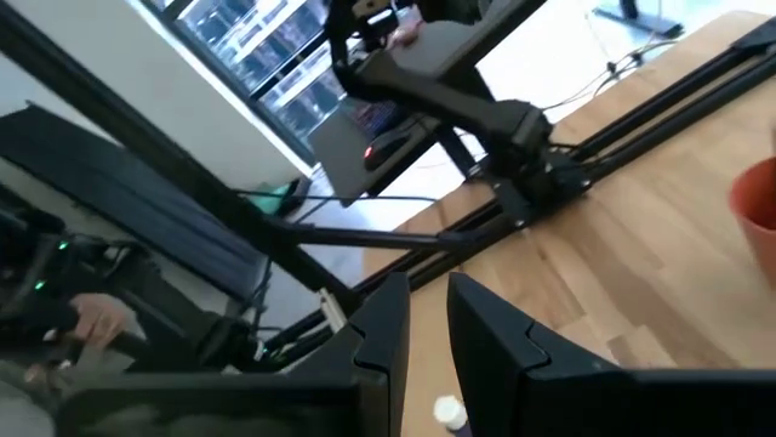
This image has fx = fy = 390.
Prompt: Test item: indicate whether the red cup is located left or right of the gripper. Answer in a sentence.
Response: I'm going with right.

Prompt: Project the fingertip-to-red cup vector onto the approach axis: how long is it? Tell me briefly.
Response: 215 mm from the fingertips.

